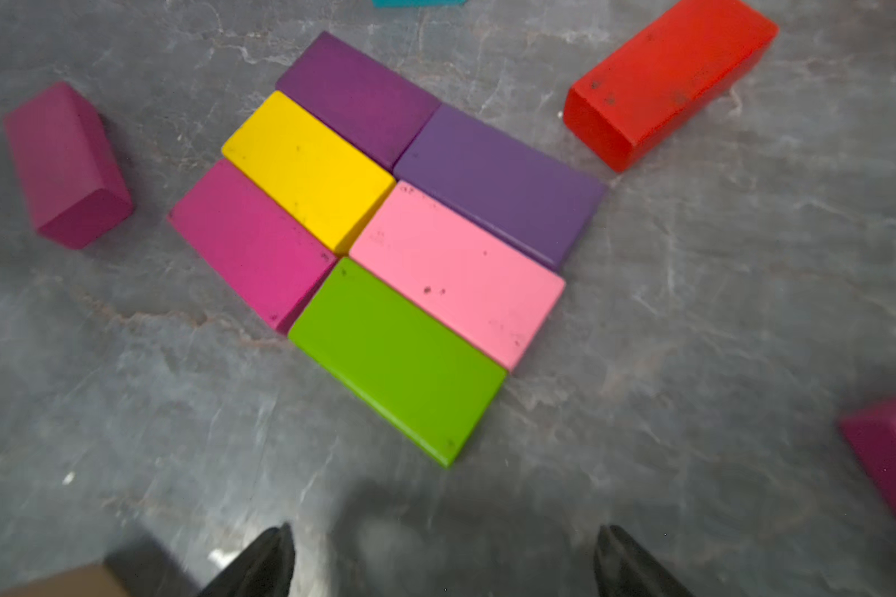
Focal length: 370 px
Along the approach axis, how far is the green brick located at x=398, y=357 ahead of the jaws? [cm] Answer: Roughly 2.9 centimetres.
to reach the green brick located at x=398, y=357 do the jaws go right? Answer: Nope
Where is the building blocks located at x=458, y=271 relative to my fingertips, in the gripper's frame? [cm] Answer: 0.3 centimetres right / 5.4 centimetres up / 4.3 centimetres forward.
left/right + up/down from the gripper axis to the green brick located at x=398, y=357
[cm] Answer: 1.4 centimetres left / 3.5 centimetres up.
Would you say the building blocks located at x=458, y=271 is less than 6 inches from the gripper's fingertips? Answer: Yep
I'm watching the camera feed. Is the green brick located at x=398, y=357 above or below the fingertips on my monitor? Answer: Above.
